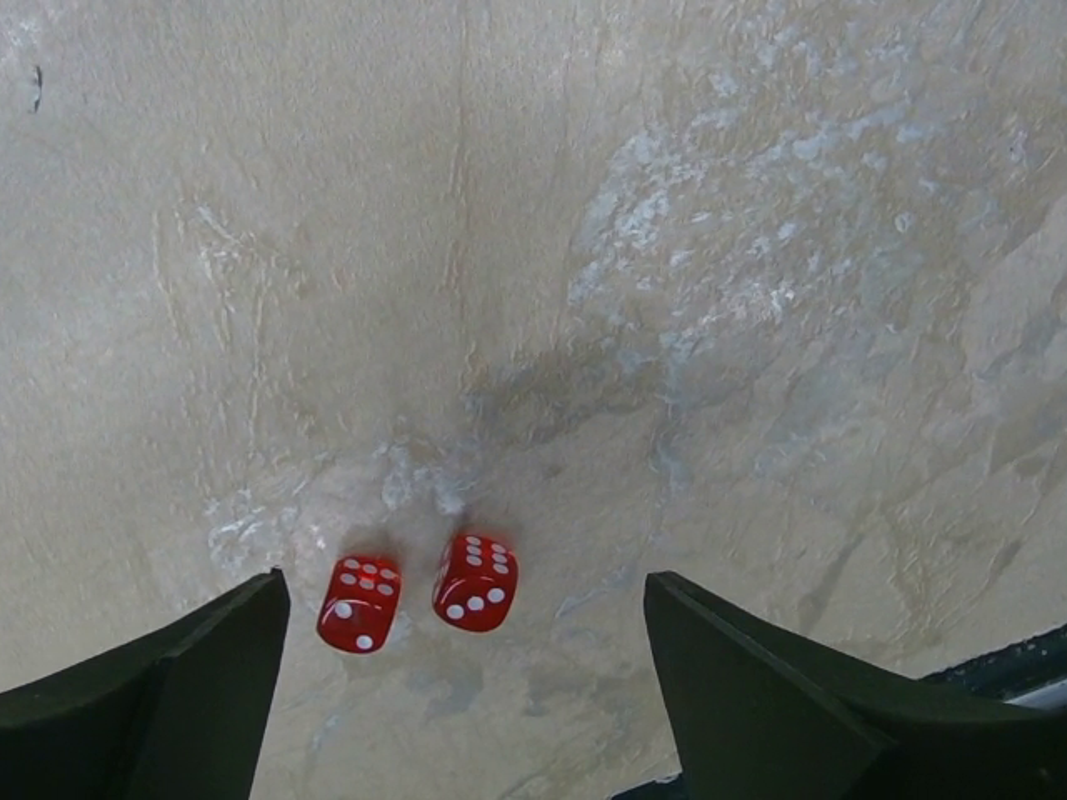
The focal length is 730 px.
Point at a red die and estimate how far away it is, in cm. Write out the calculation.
Location: (364, 590)
Edge pixels: (345, 651), (375, 557)
Size in the image = sqrt((375 - 345)**2 + (651 - 557)**2) = 99 px
Physical size ~ 2.4 cm
Depth = focal length * physical size / size in the image = 730 * 2.4 / 99 = 17.7 cm
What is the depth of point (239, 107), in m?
0.15
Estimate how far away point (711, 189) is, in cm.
16.0
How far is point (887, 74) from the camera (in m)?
0.15
